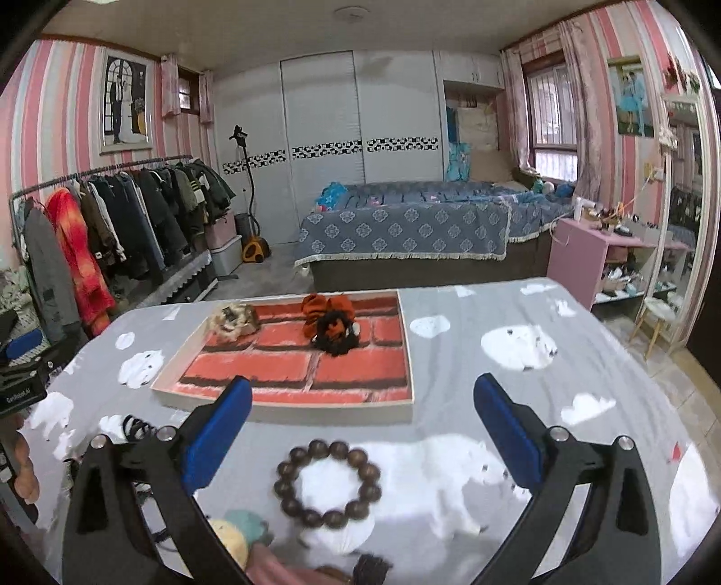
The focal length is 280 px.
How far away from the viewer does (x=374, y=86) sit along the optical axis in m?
2.728

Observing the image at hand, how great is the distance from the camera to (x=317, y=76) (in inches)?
104.33

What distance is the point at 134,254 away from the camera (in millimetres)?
1318

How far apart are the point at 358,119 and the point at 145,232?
274.1cm

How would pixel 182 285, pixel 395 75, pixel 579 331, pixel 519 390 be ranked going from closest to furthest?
pixel 519 390 < pixel 579 331 < pixel 182 285 < pixel 395 75

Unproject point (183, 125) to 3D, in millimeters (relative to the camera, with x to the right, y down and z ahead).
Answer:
(-2065, -1985, 2280)

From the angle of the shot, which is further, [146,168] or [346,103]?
[346,103]

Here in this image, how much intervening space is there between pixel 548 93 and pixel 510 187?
1.398 m

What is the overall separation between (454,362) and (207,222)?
244.7cm

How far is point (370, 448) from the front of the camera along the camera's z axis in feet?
0.779

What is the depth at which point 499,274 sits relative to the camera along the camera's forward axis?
1.709 m

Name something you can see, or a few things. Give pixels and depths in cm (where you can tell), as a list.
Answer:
- orange scrunchie (327, 306): 42.1 cm
- brown bead bracelet (328, 484)
- black scrunchie (336, 340): 37.9 cm

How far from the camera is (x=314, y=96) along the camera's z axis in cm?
278.6

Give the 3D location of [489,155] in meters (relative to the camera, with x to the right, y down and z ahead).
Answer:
(1.706, -1.870, 3.064)

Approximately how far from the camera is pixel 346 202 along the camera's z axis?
264.1 centimetres

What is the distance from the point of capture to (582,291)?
1321 mm

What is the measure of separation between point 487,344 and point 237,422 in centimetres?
33.7

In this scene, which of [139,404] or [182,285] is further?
[182,285]
